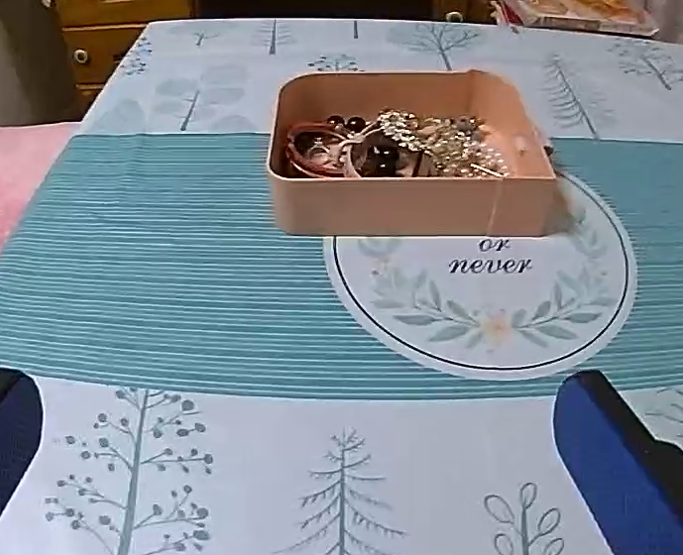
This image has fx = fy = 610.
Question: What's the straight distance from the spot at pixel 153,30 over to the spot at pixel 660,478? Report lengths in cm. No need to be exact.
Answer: 64

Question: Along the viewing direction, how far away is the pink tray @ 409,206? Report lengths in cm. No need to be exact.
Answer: 37

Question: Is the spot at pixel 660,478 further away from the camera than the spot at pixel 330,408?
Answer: no

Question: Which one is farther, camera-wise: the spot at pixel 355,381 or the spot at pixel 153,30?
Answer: spot at pixel 153,30

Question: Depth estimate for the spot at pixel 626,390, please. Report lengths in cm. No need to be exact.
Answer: 31

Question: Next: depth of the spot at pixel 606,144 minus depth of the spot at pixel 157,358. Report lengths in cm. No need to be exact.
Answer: 13

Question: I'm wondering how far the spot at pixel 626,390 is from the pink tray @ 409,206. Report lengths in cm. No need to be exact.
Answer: 17

